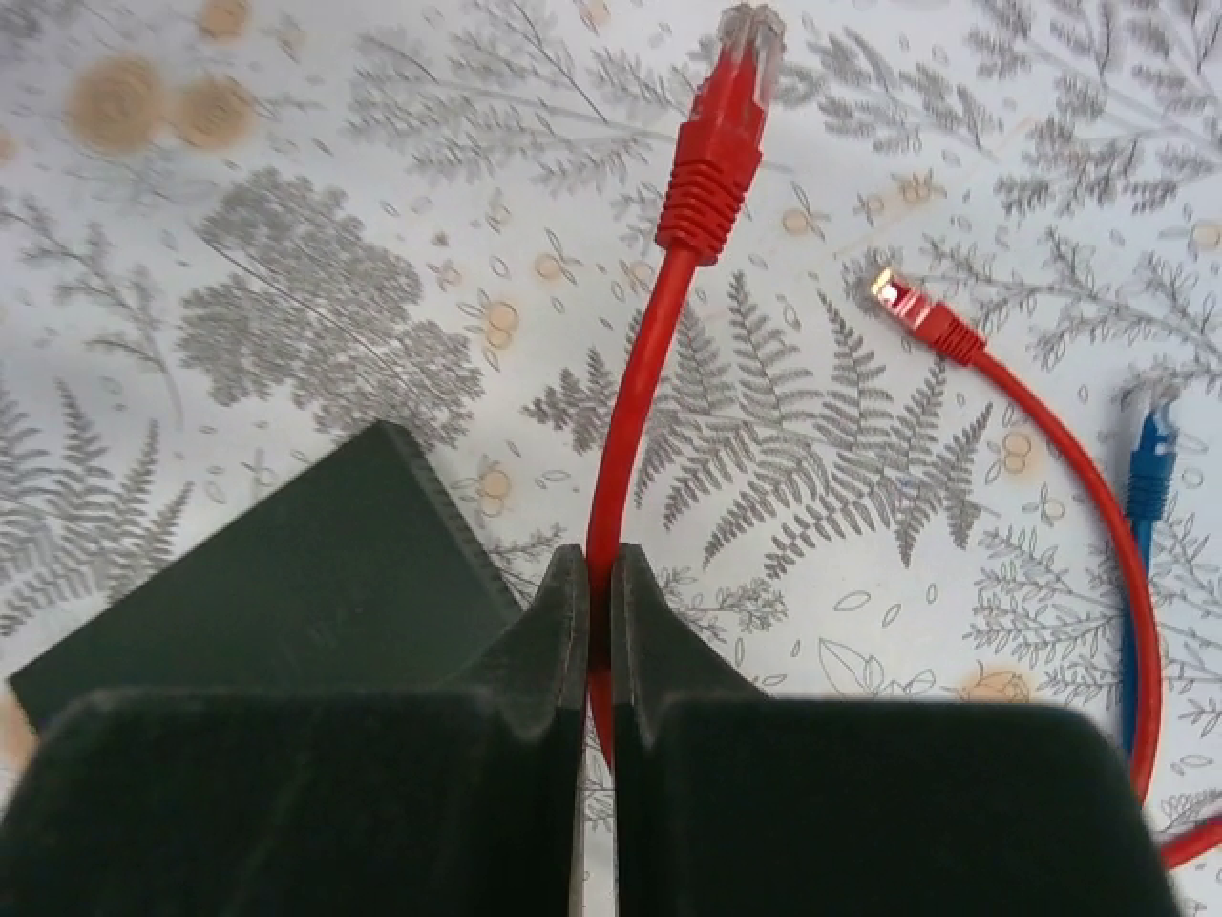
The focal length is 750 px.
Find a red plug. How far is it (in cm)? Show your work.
Position in the image: (718, 157)
Edge pixels: (684, 125), (758, 141)
Apparent size = sqrt((758 - 684)^2 + (141 - 125)^2) = 76 px
Actual size: about 1.3 cm
Depth = focal length * actual size / apparent size = 750 * 1.3 / 76 = 12.8 cm
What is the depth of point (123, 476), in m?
0.280
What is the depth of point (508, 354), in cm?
26.8
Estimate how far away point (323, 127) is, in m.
0.281
